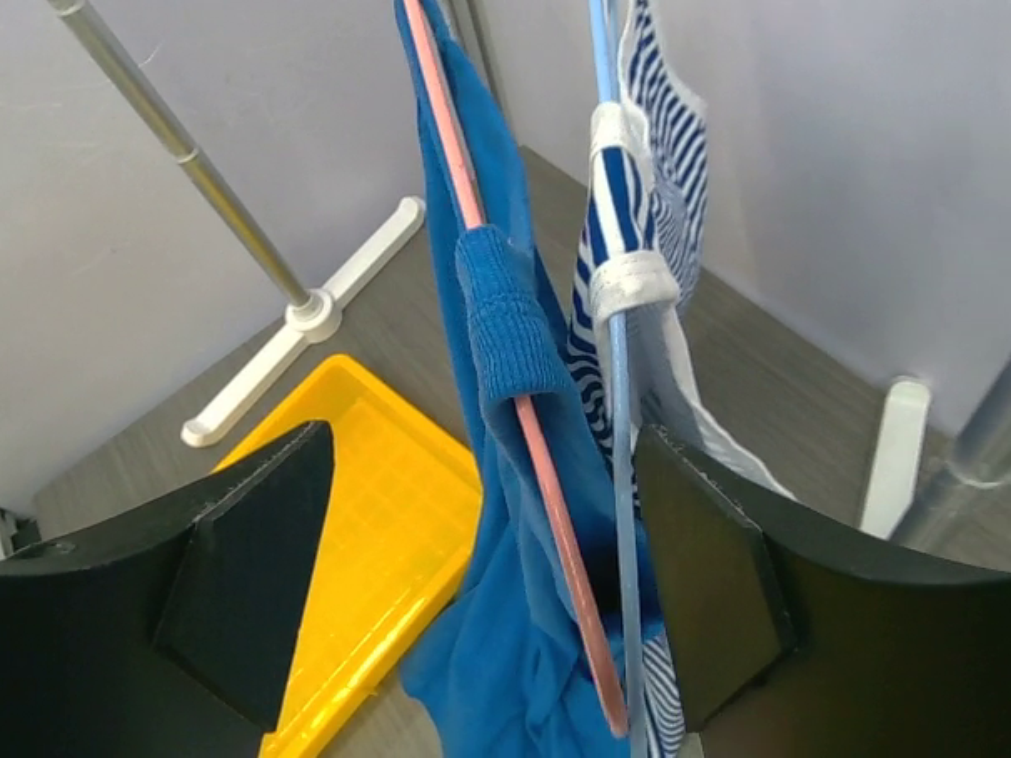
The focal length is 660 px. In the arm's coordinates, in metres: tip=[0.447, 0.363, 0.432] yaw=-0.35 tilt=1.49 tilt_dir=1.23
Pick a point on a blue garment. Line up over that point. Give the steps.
Blue garment: pixel (499, 675)
Where the gripper would land: (611, 697)
Gap right in the picture ≈ -0.077 m
Gap up in the picture ≈ 0.011 m
Picture right, in the arm's axes = (cos(yaw), sin(yaw)) = (cos(-0.35), sin(-0.35)) = (0.939, -0.343)
Picture up, in the arm's axes = (-sin(yaw), cos(yaw)) = (0.343, 0.939)
Move = gap right × picture right + gap up × picture up = -0.077 × (0.939, -0.343) + 0.011 × (0.343, 0.939) = (-0.069, 0.037) m
Target = tip + move = (0.447, 0.363) + (-0.069, 0.037) = (0.378, 0.400) m
Length of the move = √((-0.069)² + 0.037²) = 0.078 m
Lined up already (within 0.02 m)? 0.078 ≥ 0.02, so no
